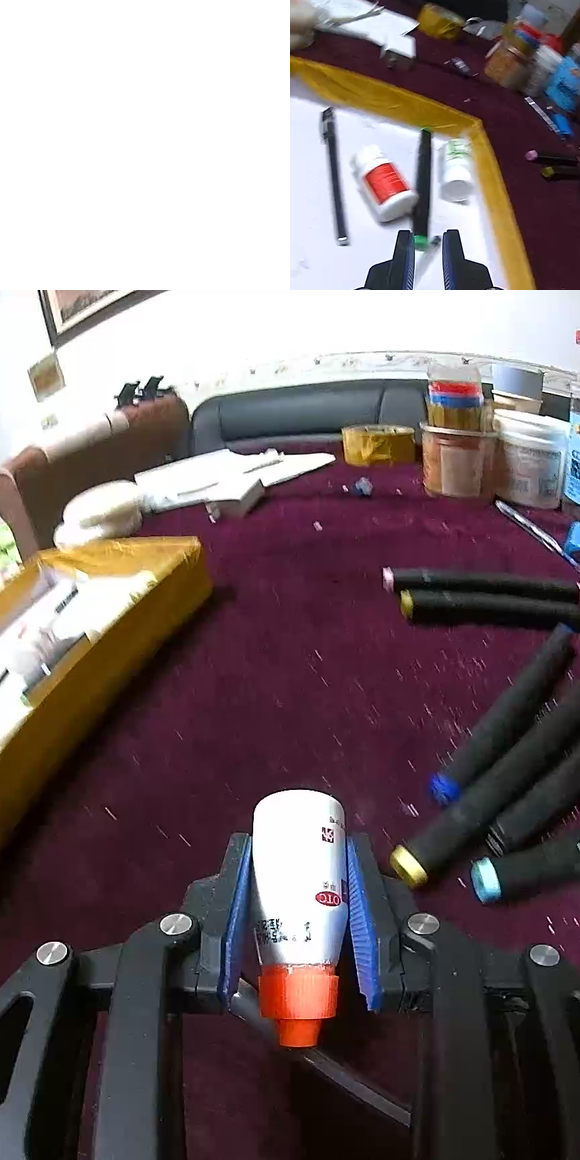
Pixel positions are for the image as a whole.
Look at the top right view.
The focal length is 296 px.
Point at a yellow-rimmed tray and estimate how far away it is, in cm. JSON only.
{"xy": [365, 86], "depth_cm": 28.1}
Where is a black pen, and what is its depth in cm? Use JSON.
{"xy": [334, 179], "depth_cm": 22.3}
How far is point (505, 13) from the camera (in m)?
1.528
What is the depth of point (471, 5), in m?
1.468
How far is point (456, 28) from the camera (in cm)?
60.4
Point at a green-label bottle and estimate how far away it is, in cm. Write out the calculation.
Position in the image: (457, 168)
Edge pixels: (443, 171), (472, 171)
Size in the image = 472 - 443 = 29 px
True size: about 2.7 cm
Depth = focal length * true size / size in the image = 296 * 2.7 / 29 = 27.6 cm
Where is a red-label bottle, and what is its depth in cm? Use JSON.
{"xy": [384, 184], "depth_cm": 21.4}
